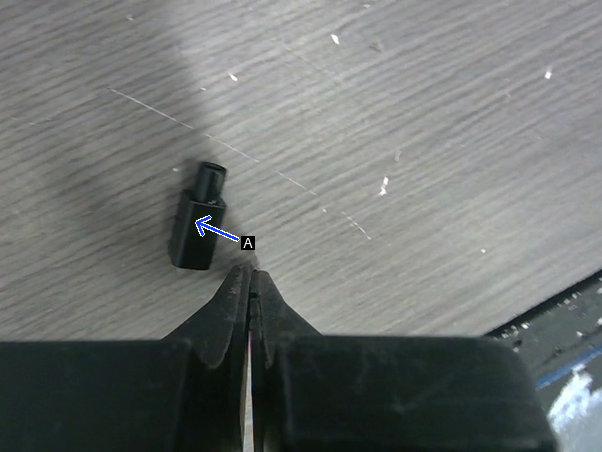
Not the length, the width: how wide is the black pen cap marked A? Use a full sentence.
In reality, the black pen cap marked A is 1.5 cm wide.
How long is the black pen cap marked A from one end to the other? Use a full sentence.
At full length, the black pen cap marked A measures close to 3.5 cm.
